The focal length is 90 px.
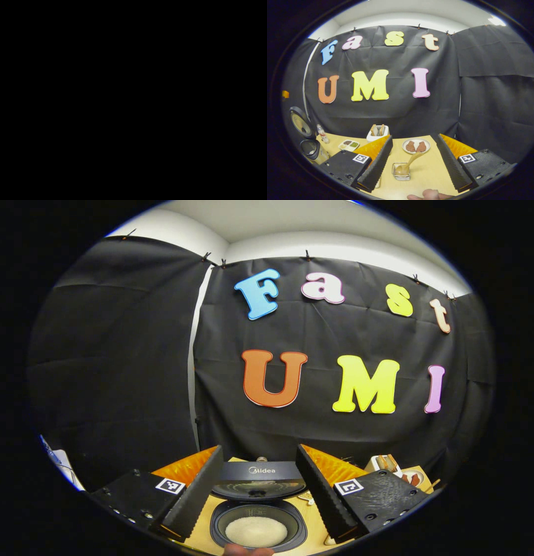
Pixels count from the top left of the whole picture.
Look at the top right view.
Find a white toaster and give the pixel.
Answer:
(377, 135)

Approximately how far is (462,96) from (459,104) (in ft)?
0.356

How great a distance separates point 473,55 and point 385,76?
97.4cm

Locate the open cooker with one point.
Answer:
[310, 148]

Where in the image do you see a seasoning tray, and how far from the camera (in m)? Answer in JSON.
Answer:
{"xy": [348, 144], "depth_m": 0.526}

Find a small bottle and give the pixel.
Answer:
(322, 134)

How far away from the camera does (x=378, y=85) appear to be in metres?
0.780

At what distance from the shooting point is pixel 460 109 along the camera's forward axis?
2.663 feet

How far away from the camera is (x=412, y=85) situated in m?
0.791

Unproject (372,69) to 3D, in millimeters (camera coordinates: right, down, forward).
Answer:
(-273, -320, 769)

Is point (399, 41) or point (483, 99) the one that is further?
point (399, 41)

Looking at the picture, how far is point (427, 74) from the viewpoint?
79.9cm

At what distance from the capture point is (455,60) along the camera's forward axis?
0.802 meters

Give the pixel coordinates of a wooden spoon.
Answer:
[415, 155]

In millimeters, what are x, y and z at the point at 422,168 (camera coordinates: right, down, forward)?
(96, 402, 322)

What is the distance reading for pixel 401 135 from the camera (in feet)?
2.594

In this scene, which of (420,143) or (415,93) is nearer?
(420,143)

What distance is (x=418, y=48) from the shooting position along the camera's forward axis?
2.614 ft

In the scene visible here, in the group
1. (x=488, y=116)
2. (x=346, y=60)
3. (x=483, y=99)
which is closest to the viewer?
(x=488, y=116)

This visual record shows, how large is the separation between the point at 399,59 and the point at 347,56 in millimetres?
576

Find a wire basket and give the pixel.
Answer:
(400, 175)

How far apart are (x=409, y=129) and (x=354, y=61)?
0.927 m

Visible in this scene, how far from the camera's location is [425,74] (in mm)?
795
